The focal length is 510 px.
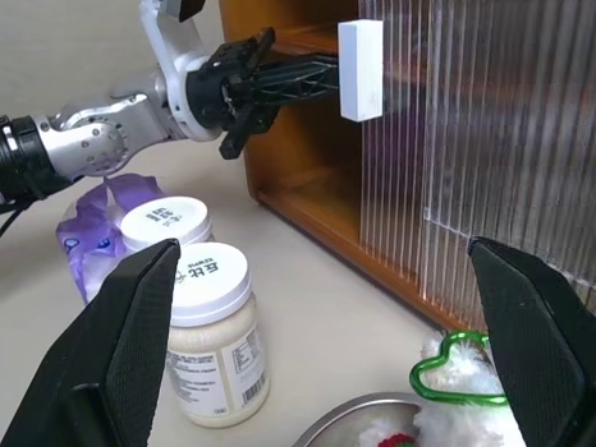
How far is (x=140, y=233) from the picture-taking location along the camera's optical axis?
0.28 metres

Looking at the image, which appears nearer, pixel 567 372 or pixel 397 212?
pixel 567 372

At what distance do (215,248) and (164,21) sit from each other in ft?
0.52

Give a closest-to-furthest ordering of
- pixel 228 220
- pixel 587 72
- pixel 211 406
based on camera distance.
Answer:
pixel 587 72, pixel 211 406, pixel 228 220

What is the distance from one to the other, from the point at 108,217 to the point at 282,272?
0.432 feet

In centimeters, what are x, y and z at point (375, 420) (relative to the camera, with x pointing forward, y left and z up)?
(22.4, -3.4, -8.8)

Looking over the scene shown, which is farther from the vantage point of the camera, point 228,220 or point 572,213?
point 228,220

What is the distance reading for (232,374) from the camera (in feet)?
0.81

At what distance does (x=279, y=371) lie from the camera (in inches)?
11.58

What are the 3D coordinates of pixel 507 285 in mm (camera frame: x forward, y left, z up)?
(92, -38, -11)

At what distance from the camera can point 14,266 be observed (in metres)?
0.41

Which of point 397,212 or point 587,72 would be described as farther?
point 397,212

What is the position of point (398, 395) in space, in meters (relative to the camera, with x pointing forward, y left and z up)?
(0.228, -0.045, -0.078)

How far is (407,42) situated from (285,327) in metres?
0.18

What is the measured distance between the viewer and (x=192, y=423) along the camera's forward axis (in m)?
0.27

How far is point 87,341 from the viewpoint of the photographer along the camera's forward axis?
0.237 ft

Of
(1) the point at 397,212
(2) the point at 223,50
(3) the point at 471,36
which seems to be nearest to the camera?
(3) the point at 471,36

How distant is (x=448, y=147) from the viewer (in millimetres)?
248

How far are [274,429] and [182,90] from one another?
22.3 cm

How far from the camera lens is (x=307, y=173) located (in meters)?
0.46

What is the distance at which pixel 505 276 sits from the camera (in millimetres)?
93

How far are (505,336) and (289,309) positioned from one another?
0.832ft

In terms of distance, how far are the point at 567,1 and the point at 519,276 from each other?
142mm
